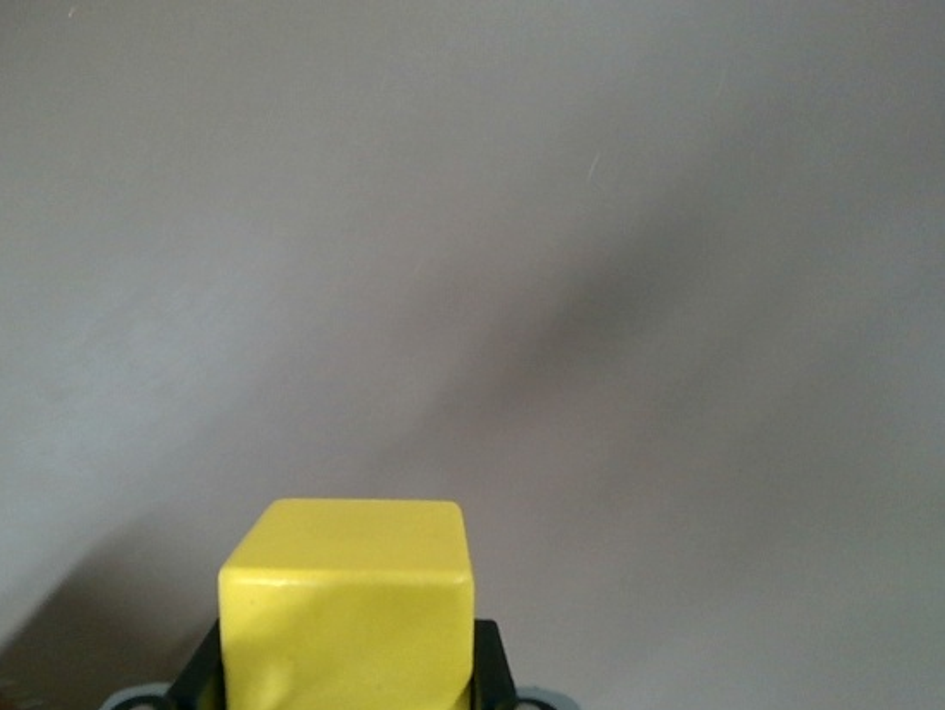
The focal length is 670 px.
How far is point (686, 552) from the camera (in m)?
0.489
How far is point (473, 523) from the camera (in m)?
0.473
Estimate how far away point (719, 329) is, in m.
0.458
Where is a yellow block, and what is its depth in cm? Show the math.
Location: (347, 597)
Opposite edges: (224, 650), (471, 650)
Apparent span = 471 - 224 = 247 px
Actual span: about 5.0 cm
Distance = focal length * actual span / apparent span = 670 * 5.0 / 247 = 13.6 cm
